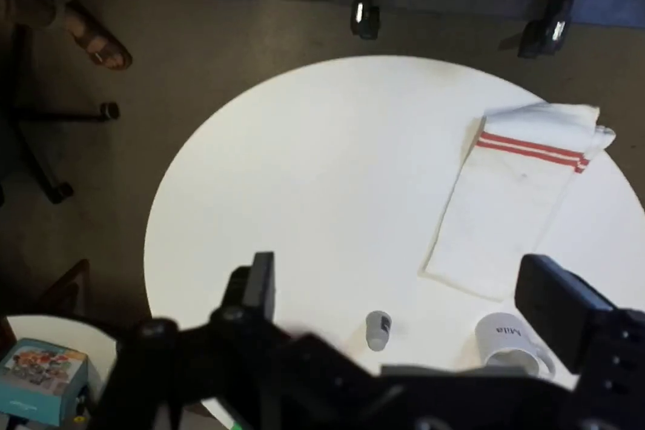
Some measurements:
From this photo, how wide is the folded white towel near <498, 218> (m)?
Close to 0.153m.
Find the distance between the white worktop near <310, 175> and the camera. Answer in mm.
Its depth is about 759mm.
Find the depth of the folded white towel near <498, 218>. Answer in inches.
I'd estimate 27.3in.
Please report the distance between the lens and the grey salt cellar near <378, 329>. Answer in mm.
It's about 773mm away.
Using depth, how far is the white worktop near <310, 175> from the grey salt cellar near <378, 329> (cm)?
29.2cm or so.
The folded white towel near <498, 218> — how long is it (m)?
Maybe 0.324m.
